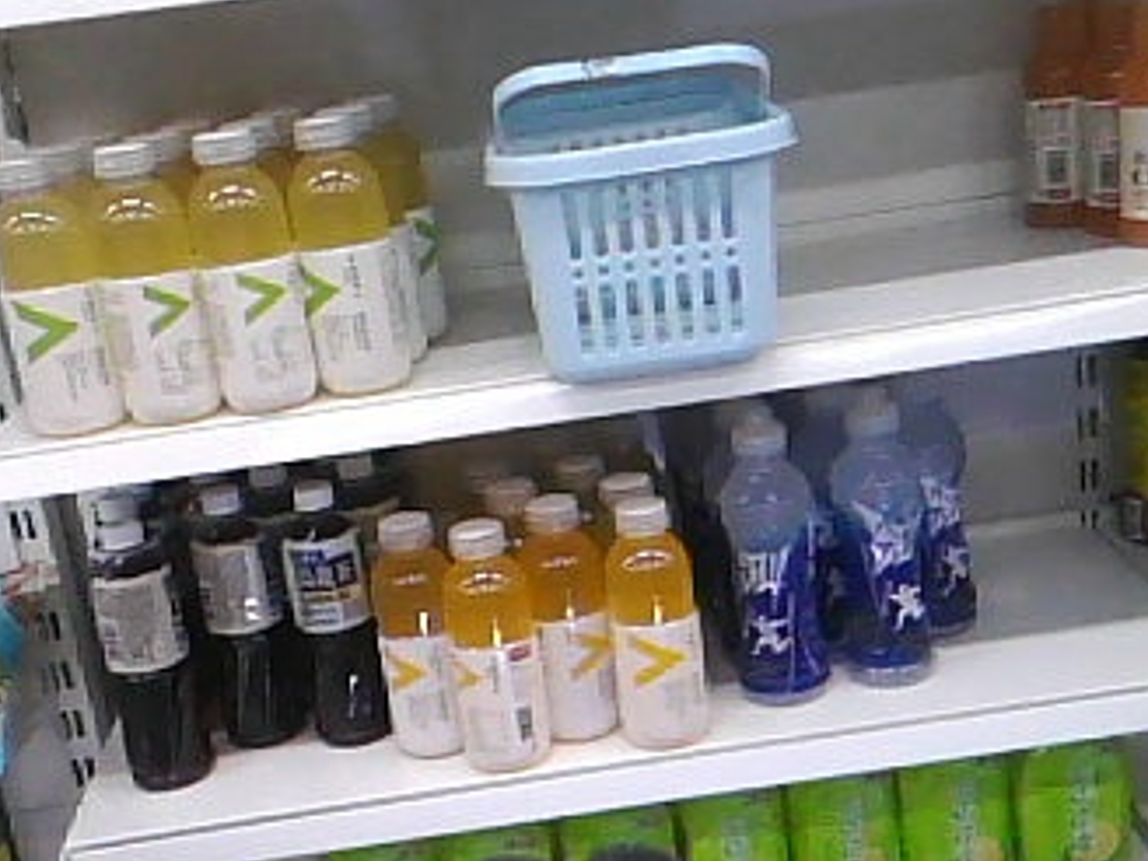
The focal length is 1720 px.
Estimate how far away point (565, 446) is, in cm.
137.5
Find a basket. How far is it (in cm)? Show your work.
Location: (628, 159)
Edges: (518, 229), (772, 198)
Size in pixels = √((772 - 518)² + (229 - 198)²) = 256 px
True size ≈ 16.3 cm
Depth = focal length × true size / size in pixels = 1720 × 16.3 / 256 = 109.5 cm
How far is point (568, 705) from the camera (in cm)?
129.8
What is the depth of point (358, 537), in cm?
133.2
